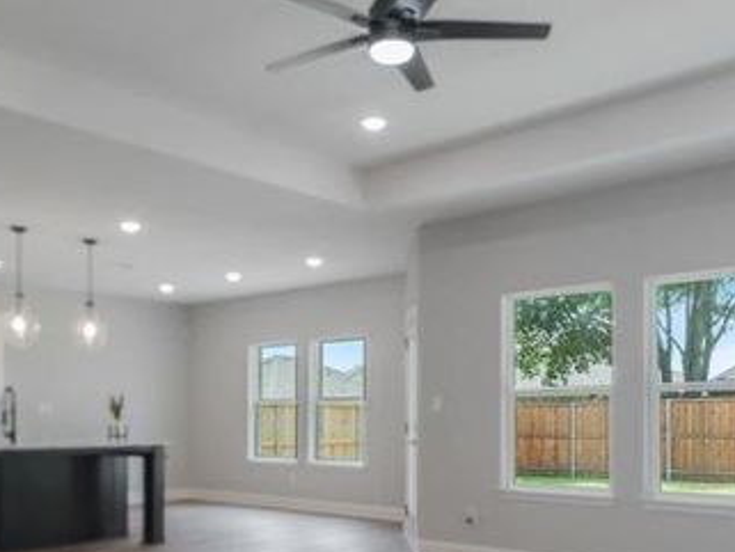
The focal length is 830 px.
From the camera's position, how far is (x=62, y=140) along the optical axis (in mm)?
4861

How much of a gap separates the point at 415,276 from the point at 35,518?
377cm

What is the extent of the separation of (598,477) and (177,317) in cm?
723

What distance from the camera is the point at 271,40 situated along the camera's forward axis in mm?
4306

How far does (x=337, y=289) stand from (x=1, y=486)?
4.58 metres

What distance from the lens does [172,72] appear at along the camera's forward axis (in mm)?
4689

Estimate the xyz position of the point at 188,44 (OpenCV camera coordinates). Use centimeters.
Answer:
(-88, -110, 436)

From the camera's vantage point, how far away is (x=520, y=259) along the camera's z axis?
20.9 feet

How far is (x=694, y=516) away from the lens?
5182 millimetres

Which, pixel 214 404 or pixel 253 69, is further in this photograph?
pixel 214 404

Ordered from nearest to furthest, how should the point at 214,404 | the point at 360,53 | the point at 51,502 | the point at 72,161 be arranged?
the point at 360,53 < the point at 72,161 < the point at 51,502 < the point at 214,404

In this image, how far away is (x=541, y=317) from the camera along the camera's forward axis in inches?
250

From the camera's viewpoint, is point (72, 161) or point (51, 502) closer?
point (72, 161)

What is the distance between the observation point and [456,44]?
439 cm

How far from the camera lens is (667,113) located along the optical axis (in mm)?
4997

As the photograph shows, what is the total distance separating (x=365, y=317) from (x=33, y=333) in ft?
12.7

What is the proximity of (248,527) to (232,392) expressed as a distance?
2921 millimetres

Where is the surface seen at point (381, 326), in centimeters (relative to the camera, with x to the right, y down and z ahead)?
(16, 64, 946)

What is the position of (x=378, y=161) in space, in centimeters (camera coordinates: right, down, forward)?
(9, -78, 634)

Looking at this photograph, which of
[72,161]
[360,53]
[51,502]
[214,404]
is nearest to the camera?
[360,53]

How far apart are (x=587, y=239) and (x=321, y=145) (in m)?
1.99

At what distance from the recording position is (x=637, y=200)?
5811 millimetres
